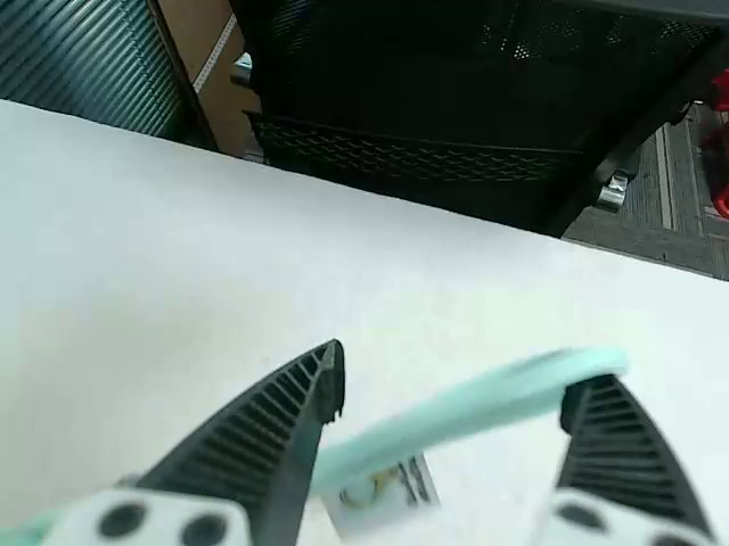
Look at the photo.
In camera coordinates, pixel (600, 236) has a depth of 55.1 inches.
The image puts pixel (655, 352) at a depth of 15.1 inches.
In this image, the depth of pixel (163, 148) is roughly 17.1 inches.
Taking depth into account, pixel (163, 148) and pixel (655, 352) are 16.6 inches apart.
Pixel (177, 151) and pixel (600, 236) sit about 48.9 inches from each other.
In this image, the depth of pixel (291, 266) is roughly 15.3 inches.
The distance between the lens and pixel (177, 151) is 17.0 inches.
